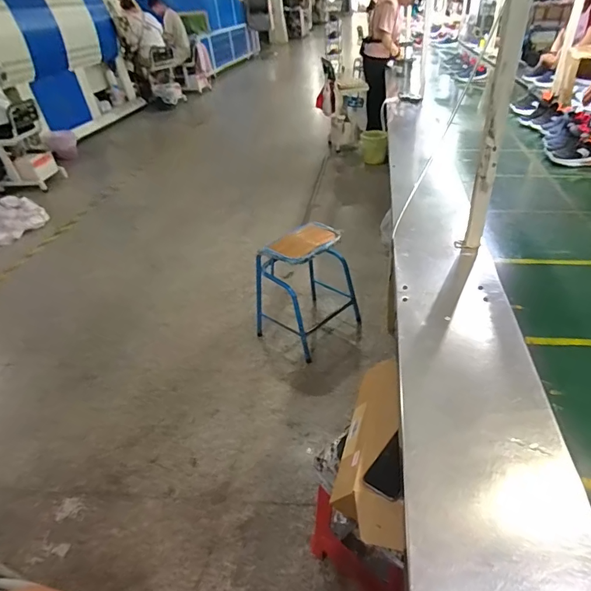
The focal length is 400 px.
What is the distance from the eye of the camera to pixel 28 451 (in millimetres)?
1450

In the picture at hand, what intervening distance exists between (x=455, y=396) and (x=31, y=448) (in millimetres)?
1472

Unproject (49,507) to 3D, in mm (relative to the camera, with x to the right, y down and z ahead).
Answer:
(-759, 680, 1293)

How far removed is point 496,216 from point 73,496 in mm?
1651

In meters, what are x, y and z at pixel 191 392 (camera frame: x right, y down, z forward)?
(-0.413, 0.415, 1.677)

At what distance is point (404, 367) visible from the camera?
768 mm

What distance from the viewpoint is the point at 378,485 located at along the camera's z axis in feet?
2.234

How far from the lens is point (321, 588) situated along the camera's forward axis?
1000mm

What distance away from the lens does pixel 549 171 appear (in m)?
1.598

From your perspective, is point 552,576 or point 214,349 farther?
point 214,349

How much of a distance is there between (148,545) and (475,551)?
104.8cm

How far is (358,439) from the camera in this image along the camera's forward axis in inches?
31.42

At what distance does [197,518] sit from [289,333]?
0.865 m

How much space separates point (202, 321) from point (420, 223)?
116.7cm

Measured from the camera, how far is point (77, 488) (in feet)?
4.421

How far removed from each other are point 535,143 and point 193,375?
193.6cm

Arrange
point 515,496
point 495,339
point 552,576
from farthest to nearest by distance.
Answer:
point 495,339, point 515,496, point 552,576

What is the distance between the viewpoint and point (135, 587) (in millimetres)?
1074

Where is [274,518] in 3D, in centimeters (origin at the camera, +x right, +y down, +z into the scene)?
(-5.9, 70.0, 117.7)

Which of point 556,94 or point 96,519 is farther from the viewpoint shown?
point 556,94

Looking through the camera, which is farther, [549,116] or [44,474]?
[549,116]

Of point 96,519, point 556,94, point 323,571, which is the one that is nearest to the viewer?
point 323,571

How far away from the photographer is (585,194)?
5.245 ft
